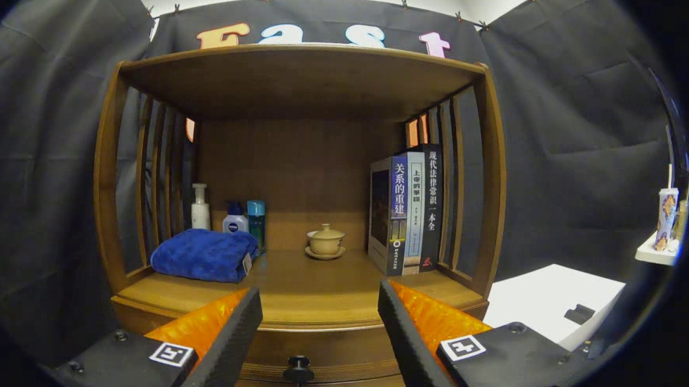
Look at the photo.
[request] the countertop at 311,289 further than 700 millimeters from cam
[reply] no
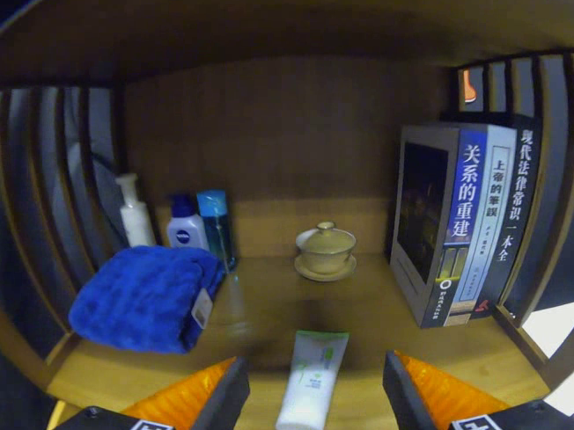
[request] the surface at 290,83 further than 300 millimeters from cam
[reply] yes
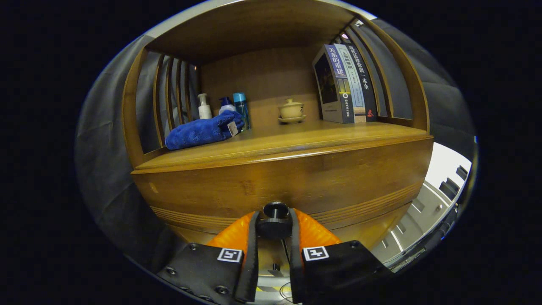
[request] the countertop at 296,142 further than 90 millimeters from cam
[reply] yes
